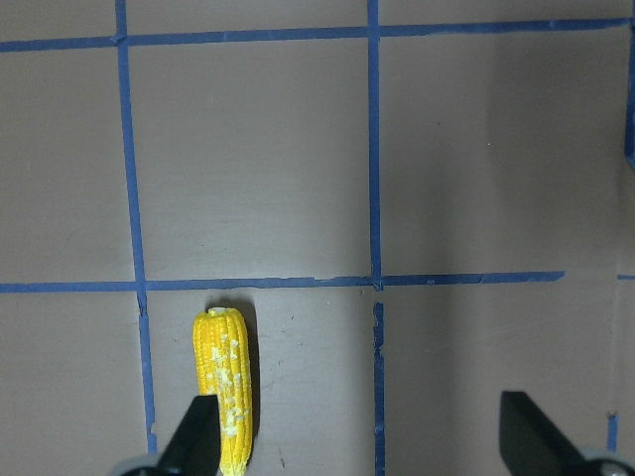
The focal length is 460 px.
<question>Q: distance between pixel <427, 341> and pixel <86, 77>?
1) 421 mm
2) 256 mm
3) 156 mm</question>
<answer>1</answer>
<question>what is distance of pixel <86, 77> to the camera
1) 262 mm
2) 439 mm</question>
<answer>2</answer>
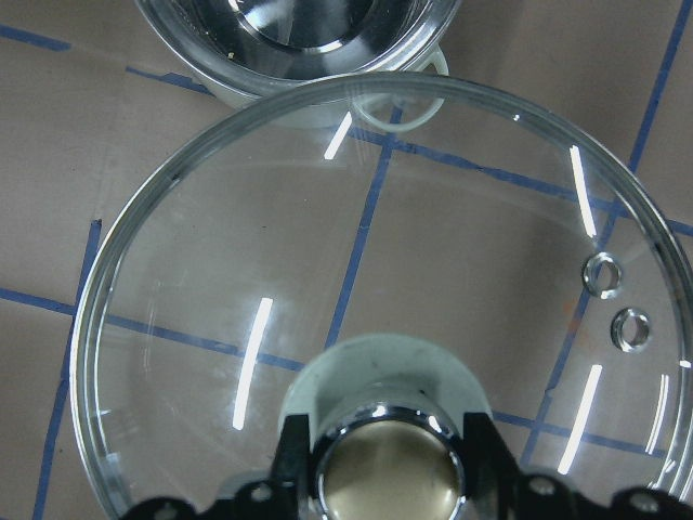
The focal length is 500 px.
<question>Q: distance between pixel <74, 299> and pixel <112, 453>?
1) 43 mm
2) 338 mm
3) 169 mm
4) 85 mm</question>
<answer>2</answer>
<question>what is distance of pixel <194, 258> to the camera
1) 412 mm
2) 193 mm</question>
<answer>1</answer>
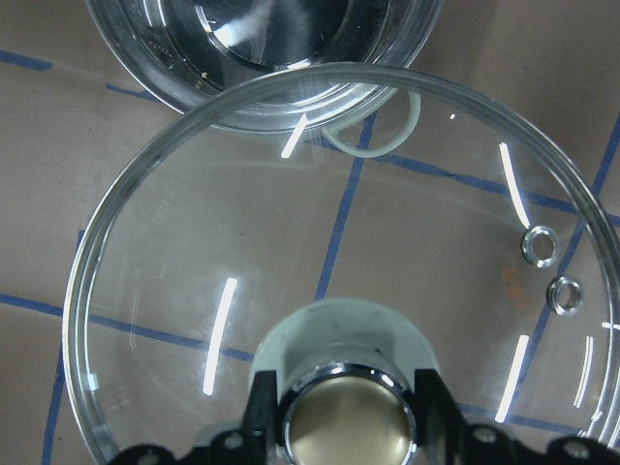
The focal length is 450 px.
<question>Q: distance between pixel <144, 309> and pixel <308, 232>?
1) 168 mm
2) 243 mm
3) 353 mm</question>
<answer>1</answer>
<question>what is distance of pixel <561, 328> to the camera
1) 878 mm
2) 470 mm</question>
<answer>2</answer>
